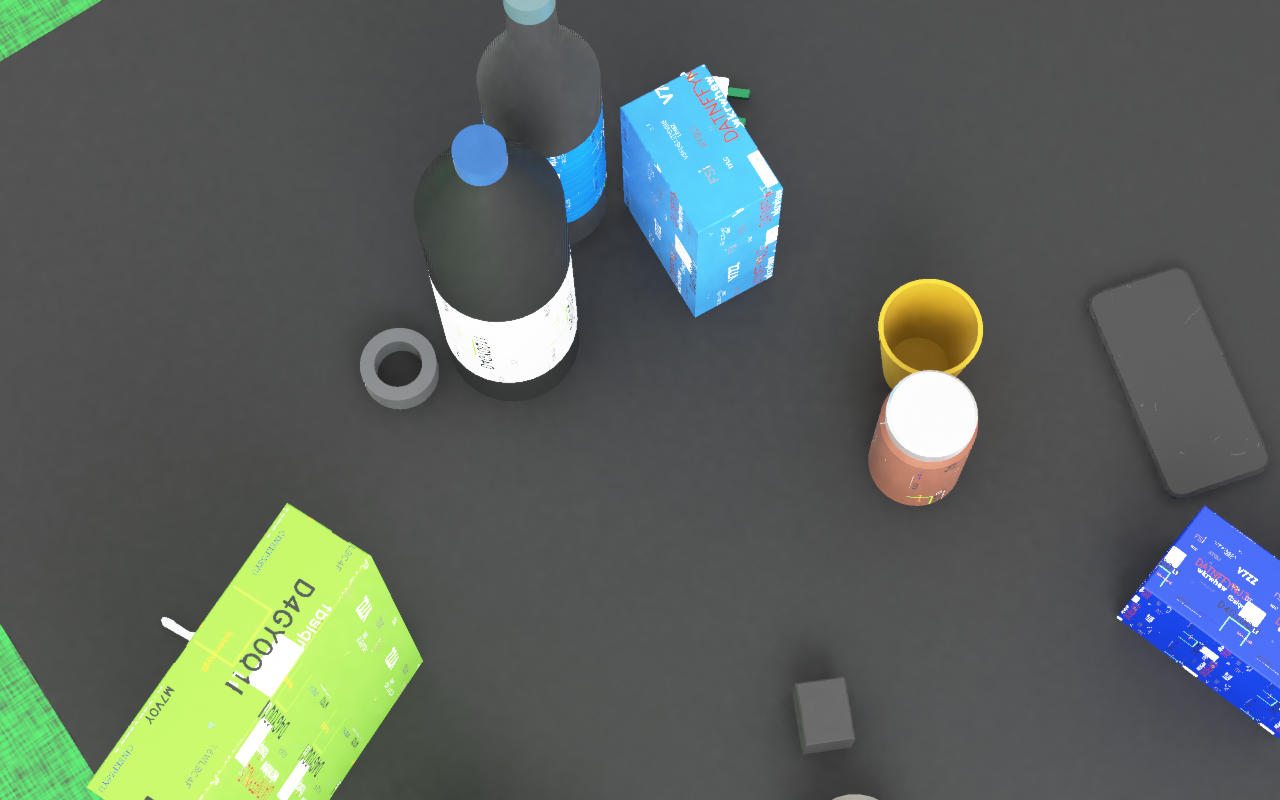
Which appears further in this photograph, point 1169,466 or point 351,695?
point 1169,466

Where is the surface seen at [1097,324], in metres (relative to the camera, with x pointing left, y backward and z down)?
(-0.307, -1.545, -0.051)

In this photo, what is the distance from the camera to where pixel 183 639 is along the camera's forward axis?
1.493m

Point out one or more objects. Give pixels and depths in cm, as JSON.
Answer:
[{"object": "cup", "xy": [928, 330], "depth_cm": 153.6}, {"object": "box", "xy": [700, 189], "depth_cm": 142.2}]

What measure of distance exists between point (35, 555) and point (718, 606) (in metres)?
0.449

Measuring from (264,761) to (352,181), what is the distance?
483 millimetres

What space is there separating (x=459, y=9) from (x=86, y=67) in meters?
0.265

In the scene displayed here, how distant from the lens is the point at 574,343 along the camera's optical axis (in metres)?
1.522

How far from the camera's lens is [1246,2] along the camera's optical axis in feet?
5.338

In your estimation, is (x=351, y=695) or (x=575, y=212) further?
(x=575, y=212)

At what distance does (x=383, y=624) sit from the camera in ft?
4.373

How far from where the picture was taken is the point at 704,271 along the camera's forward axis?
4.867 ft

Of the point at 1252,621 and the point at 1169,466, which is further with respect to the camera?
the point at 1169,466

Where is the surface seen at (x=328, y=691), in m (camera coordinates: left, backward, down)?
(0.176, -1.301, 0.165)

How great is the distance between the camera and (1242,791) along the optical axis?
145.5cm

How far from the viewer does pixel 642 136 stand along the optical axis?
1.433 metres

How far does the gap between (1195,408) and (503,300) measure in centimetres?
48.3

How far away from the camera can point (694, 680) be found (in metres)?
1.481
